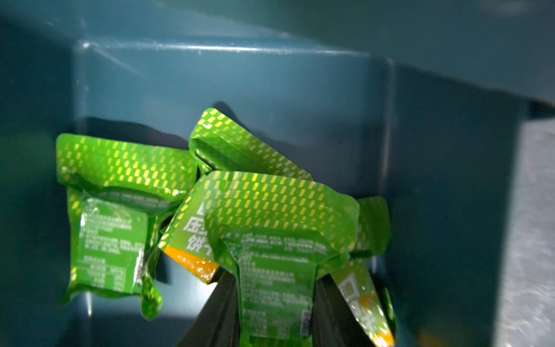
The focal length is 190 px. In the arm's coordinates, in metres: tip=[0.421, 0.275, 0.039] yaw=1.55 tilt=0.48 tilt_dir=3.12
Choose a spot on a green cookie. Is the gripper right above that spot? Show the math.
Green cookie: pixel (275, 240)
Where the gripper would land: (274, 279)
Error right in the image ≈ 0.001 m
Error up in the image ≈ 0.024 m
Image right, in the arm's axes = (cos(yaw), sin(yaw)) = (cos(1.55), sin(1.55)) = (0.021, 1.000)
Image up, in the arm's axes = (-sin(yaw), cos(yaw)) = (-1.000, 0.021)
Move = error right · image right + error up · image up = 0.001 · (0.021, 1.000) + 0.024 · (-1.000, 0.021) = (-0.024, 0.002) m
Goal = tip + move = (0.421, 0.275) + (-0.024, 0.002) = (0.397, 0.277) m
Distance to move = √((-0.024)² + 0.002²) = 0.024 m
Lined up (within 0.02 m)? 0.024 ≥ 0.02, so no
